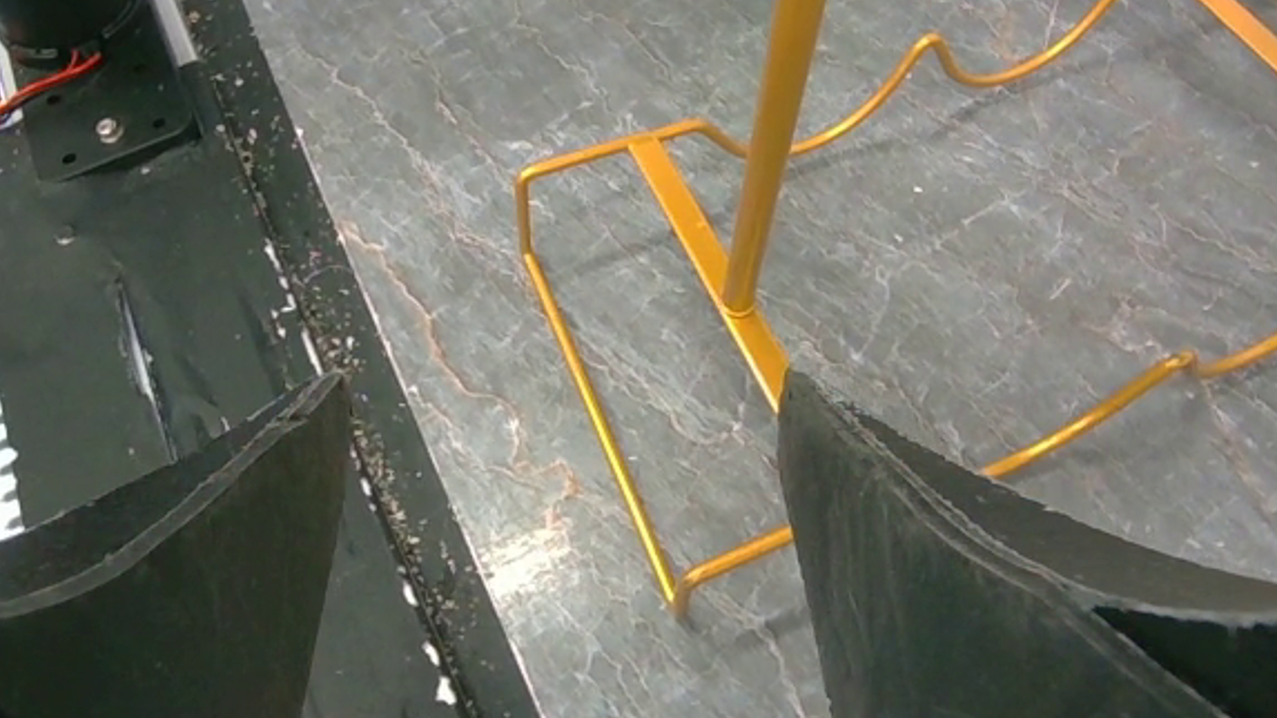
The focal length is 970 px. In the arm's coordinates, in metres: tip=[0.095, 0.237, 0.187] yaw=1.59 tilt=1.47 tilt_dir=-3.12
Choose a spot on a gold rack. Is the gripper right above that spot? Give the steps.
Gold rack: at (767, 150)
Spot straight below the gripper: (610, 658)
Error right in the image ≈ 0.046 m
Error up in the image ≈ 0.087 m
Image right, in the arm's axes = (cos(yaw), sin(yaw)) = (cos(1.59), sin(1.59)) = (-0.019, 1.000)
Image up, in the arm's axes = (-sin(yaw), cos(yaw)) = (-1.000, -0.019)
Move = error right × image right + error up × image up = 0.046 × (-0.019, 1.000) + 0.087 × (-1.000, -0.019) = (-0.088, 0.044) m
New position = tip + move = (0.095, 0.237) + (-0.088, 0.044) = (0.007, 0.281) m
Distance to move = √((-0.088)² + 0.044²) = 0.098 m
Lined up (within 0.02 m)? 0.098 ≥ 0.02, so no
